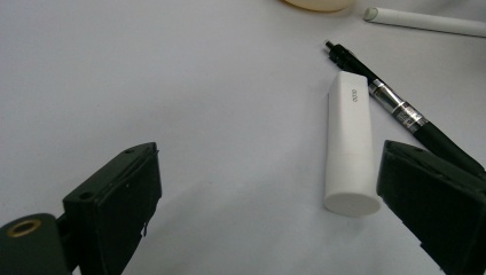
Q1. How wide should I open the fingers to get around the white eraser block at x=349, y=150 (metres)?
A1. 0.02 m.

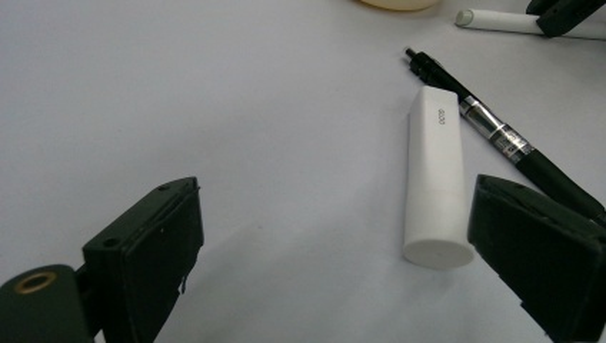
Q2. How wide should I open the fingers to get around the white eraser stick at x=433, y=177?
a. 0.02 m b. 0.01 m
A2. a.

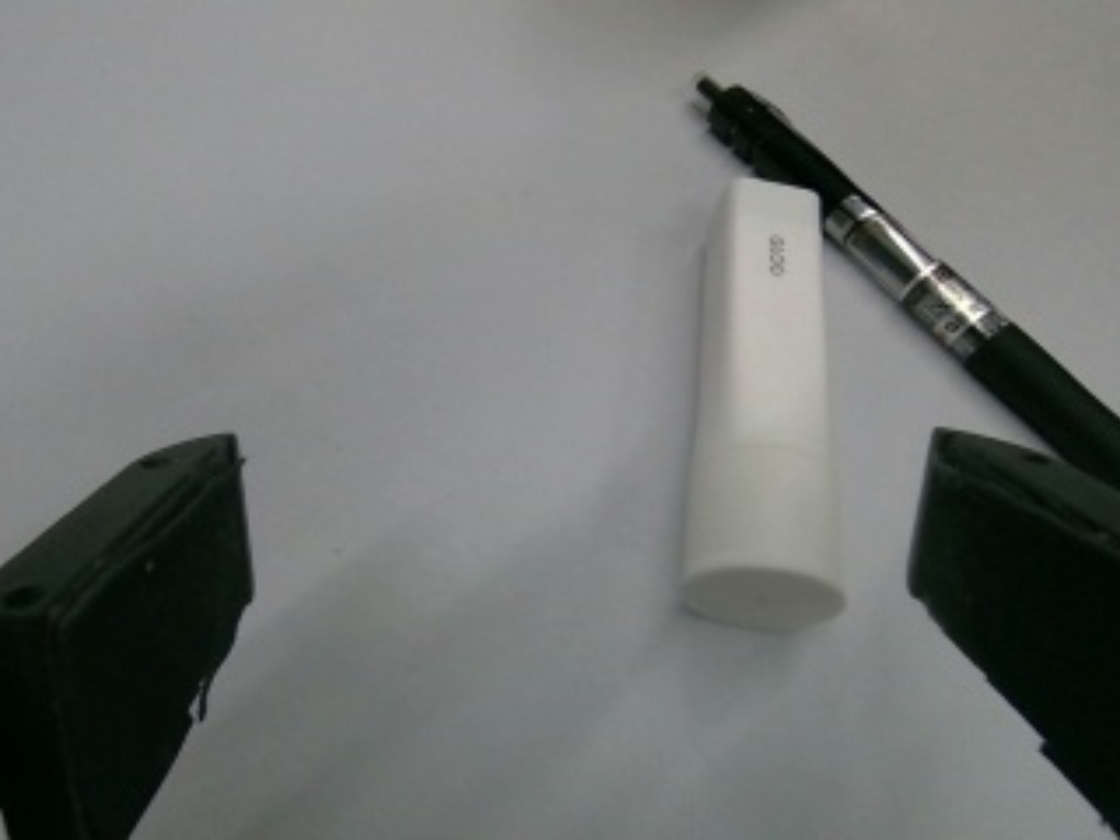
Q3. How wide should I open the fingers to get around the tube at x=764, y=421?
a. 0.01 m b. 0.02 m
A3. b.

